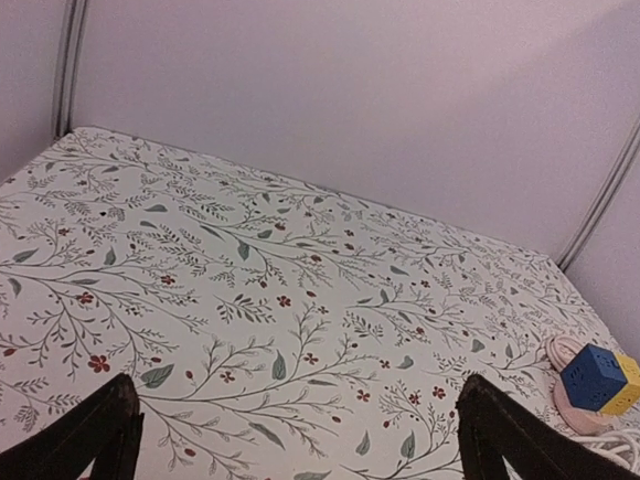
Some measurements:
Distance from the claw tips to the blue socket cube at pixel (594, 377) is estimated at 43.4 centimeters.
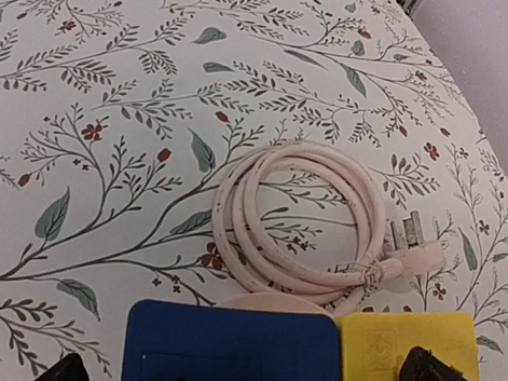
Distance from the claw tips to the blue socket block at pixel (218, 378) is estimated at 1.3 centimeters.
